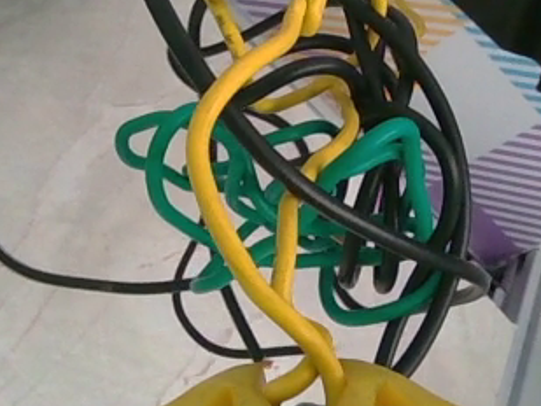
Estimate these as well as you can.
Now determine: the point at x=487, y=51 or the point at x=62, y=56, which is farther from the camera?
=> the point at x=487, y=51
the depth at the point at x=53, y=23?
=> Close to 353 mm.
How far do you reckon the point at x=440, y=266 is from the point at x=526, y=335?
=> Somewhere around 408 mm.
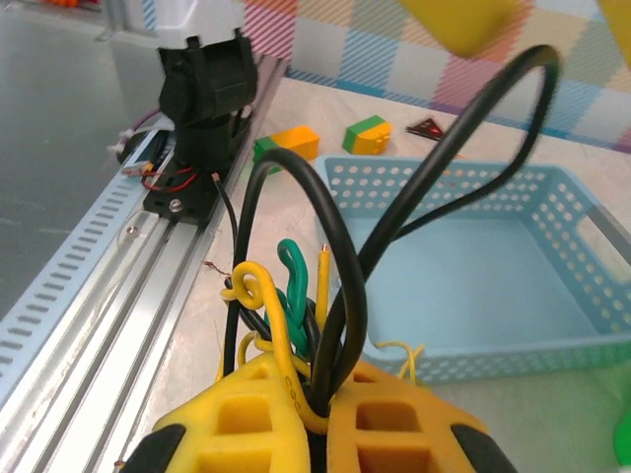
Now determine: the point at x=147, y=142 or the point at x=412, y=124, which is farther from the camera?
=> the point at x=412, y=124
the depth at the point at x=423, y=398?
=> Close to 71 mm.
How far do you reckon the point at x=269, y=131 is from the point at x=612, y=180?
=> Somewhere around 525 mm.
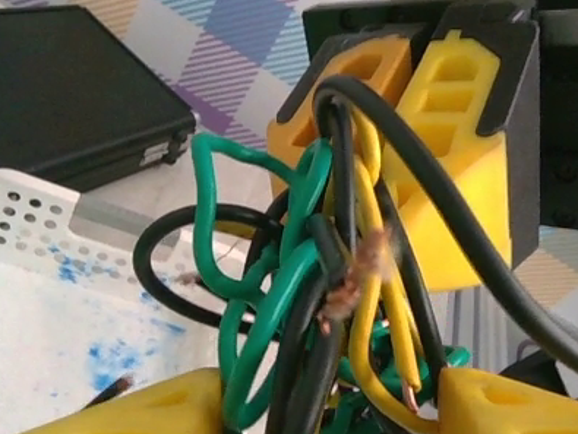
Now determine: the point at x=561, y=5 or the point at x=511, y=161, which is farther from the camera?
=> the point at x=561, y=5
the depth at the point at x=408, y=382?
=> Close to 91 mm.
How far do you reckon the point at x=511, y=161 is from the point at x=567, y=60?
=> Somewhere around 59 mm.
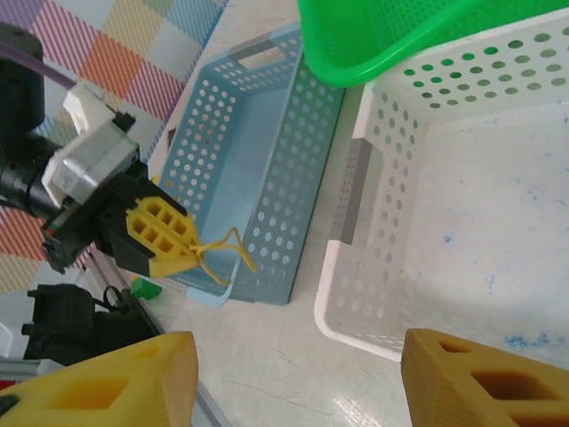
Now determine: the point at x=426, y=55 or the point at x=152, y=316, which is farther from the camera?
=> the point at x=152, y=316
the depth at the point at x=402, y=211?
=> Close to 328 mm.
How far do you reckon the point at x=426, y=55 is from the point at x=116, y=10?
=> Somewhere around 638 mm.
